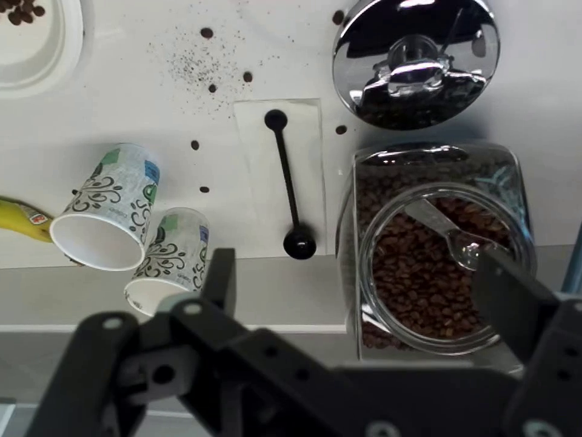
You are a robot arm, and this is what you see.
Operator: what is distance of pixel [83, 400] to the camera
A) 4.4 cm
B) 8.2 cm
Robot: B)
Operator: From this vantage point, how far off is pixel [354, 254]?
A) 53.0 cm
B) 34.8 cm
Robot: B)
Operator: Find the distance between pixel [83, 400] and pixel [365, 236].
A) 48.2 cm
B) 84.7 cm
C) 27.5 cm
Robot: C)
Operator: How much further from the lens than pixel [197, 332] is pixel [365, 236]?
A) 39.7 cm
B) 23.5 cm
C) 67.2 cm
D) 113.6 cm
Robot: B)
